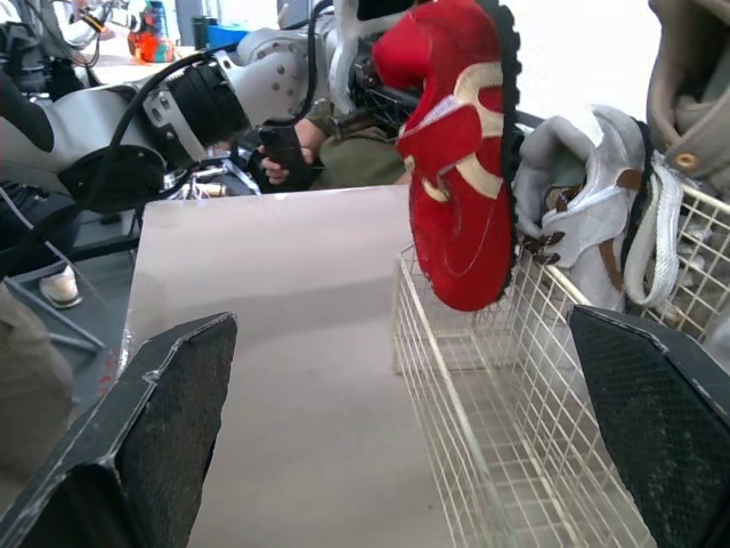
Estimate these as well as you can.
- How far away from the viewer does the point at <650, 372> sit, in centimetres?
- 7.2 cm from the camera.
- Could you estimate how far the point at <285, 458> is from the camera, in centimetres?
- Somewhere near 27.9 cm.
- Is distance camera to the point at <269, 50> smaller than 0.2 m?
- No
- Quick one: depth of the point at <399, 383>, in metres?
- Estimated at 0.340 m.
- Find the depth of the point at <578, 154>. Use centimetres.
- It's roughly 21.1 cm from the lens.
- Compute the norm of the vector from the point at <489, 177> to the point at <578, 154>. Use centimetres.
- Around 4.9 cm, point to point.
